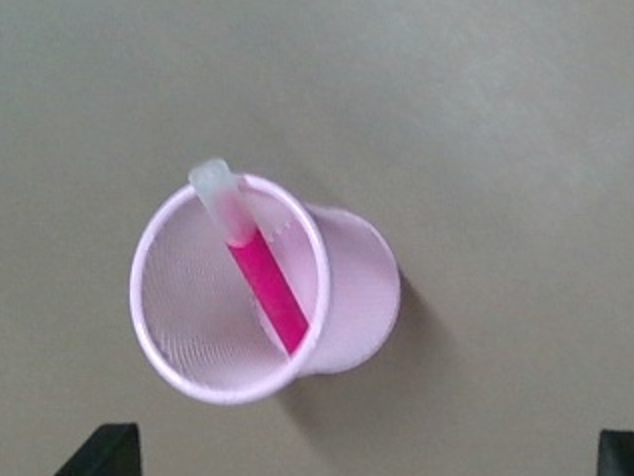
A straight line from the pale pink cup located at <333, 293> to the pink marker located at <263, 273> would be 4.8 centimeters long.
The Euclidean distance from point <83, 141> to point <23, 109> measures 5.1 centimeters.
In this image, the depth of the pink marker located at <263, 273> is roughly 33.5 centimeters.
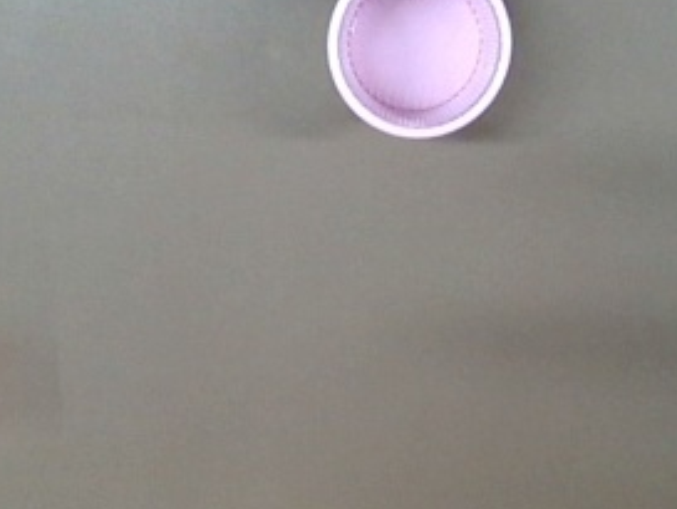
A straight line from the pink cup located at <420, 45> to point <395, 438> would be 24.7 centimeters long.
The Euclidean distance from point <596, 110> to point <531, 286> measures 11.2 centimeters.
In this image, the depth of the pink cup located at <420, 45> is roughly 56.0 centimeters.
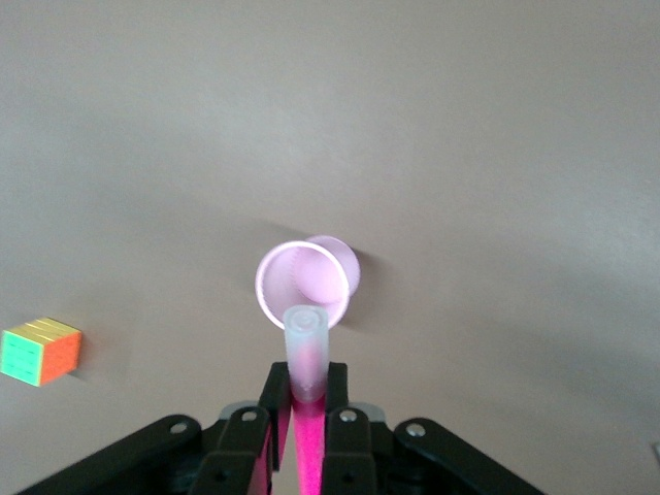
A straight line from the colour cube located at <42, 352> to point <300, 459> would be 48.4 centimeters long.
The Euclidean distance from point <477, 194> to point <434, 252> measures 7.5 centimeters.
In this image, the depth of point <477, 194> is roughly 41.6 centimeters.
